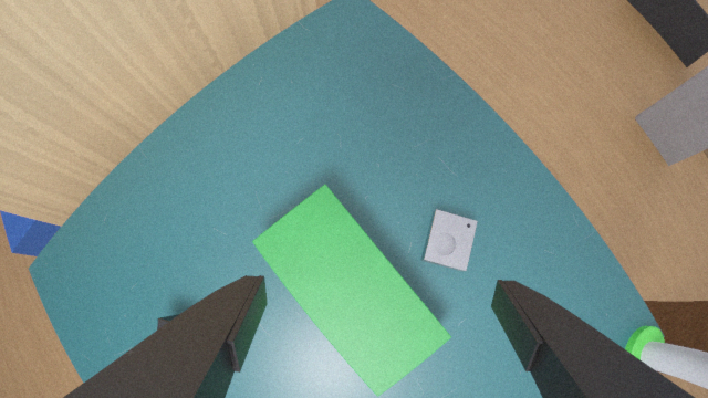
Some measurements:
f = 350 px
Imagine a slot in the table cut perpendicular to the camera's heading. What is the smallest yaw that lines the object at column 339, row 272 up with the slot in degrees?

Roughly 51°.

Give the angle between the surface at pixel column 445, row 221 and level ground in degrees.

Roughly 0°.

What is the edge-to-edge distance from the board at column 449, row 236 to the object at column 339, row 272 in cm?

Roughly 3.8 centimeters.

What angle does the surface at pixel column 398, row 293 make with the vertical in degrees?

Roughly 90°.

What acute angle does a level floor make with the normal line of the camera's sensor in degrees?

Roughly 77°.

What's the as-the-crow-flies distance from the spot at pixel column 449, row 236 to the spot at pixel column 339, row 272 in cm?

Roughly 15.2 centimeters.

